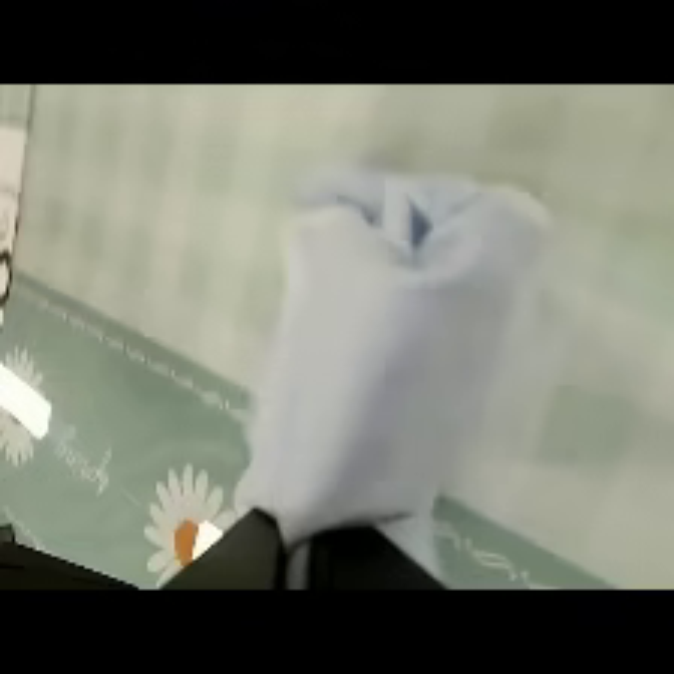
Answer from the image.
Query: what depth is the spot at pixel (528, 431) at
A. 16.6 centimeters B. 34.7 centimeters
Result: B. 34.7 centimeters
Query: what depth is the spot at pixel (443, 118) at
A. 23.7 centimeters B. 15.1 centimeters C. 37.3 centimeters
Result: C. 37.3 centimeters
Query: what depth is the spot at pixel (209, 482) at
A. 29.3 centimeters B. 53.6 centimeters
Result: B. 53.6 centimeters
Query: what depth is the spot at pixel (64, 157) at
A. 28.0 centimeters B. 106.8 centimeters C. 68.4 centimeters D. 43.7 centimeters
Result: C. 68.4 centimeters
Query: what depth is the spot at pixel (197, 564) at
A. 21.5 centimeters B. 9.1 centimeters C. 33.0 centimeters D. 14.0 centimeters
Result: D. 14.0 centimeters
Query: what depth is the spot at pixel (163, 537) at
A. 58.0 centimeters B. 40.3 centimeters
Result: A. 58.0 centimeters
